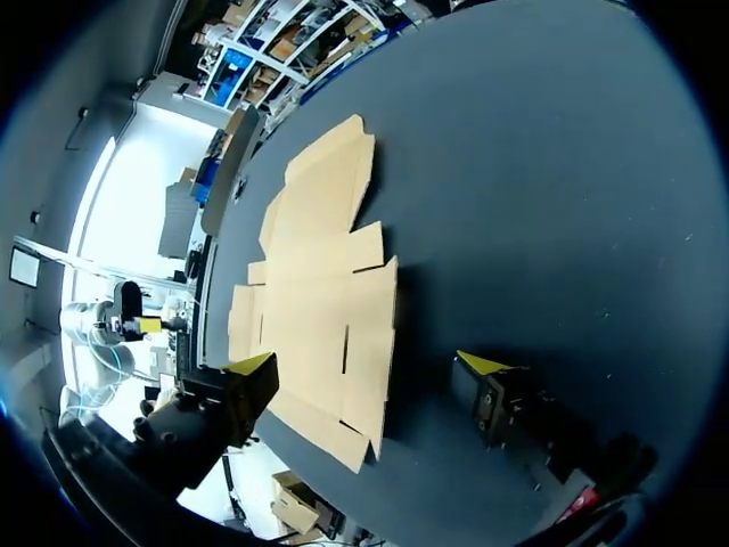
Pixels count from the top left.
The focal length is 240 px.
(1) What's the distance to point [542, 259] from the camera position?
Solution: Depth: 11.3 centimetres.
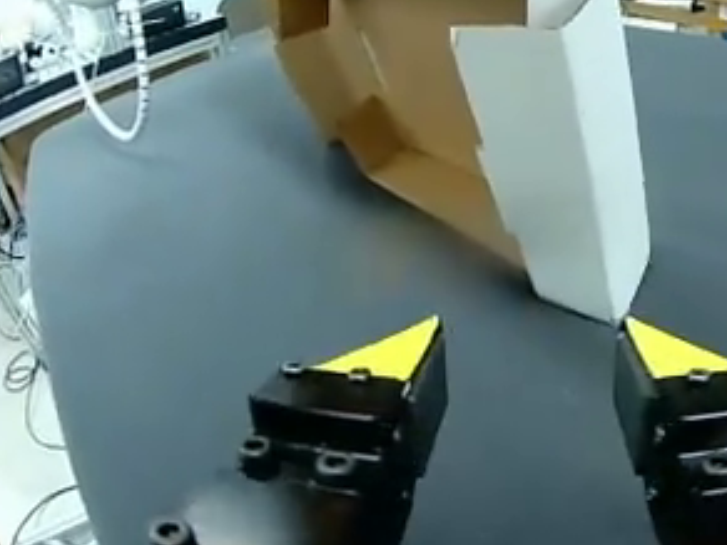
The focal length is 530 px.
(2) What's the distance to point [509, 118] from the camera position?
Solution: Depth: 15.6 centimetres.
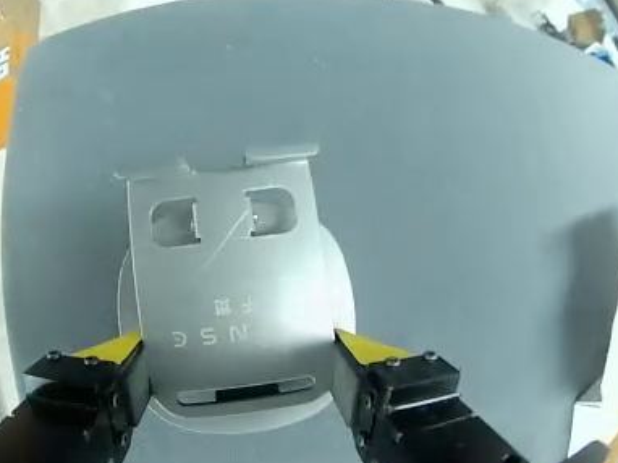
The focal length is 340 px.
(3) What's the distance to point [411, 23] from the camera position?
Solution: Depth: 27.7 centimetres.
